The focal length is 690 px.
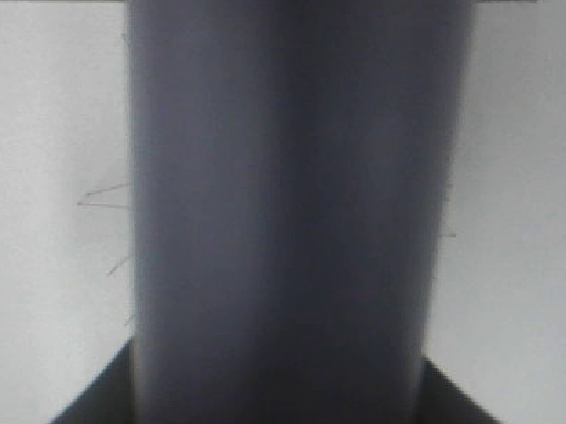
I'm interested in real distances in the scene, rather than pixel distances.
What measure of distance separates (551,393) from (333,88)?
0.117 meters

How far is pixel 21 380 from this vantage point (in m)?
0.153

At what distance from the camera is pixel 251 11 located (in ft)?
0.199

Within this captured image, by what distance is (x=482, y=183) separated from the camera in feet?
0.468

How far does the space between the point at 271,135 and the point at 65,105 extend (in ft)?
0.286

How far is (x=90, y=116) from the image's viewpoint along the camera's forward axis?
13.9 centimetres

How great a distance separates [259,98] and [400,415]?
44 millimetres

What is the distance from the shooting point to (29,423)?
15.6 centimetres

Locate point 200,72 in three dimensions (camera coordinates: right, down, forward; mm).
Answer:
(-8, -13, 64)

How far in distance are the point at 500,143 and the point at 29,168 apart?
0.316 ft

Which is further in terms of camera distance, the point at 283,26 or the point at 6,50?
the point at 6,50

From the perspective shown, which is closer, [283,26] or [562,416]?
[283,26]

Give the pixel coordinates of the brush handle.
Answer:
(285, 216)

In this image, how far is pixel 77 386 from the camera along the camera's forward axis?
15.4cm

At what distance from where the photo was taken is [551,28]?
134 millimetres

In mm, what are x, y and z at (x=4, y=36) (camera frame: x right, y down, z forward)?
(-55, -35, 134)

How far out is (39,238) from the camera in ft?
0.476

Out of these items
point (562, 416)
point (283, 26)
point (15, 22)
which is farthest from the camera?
point (562, 416)
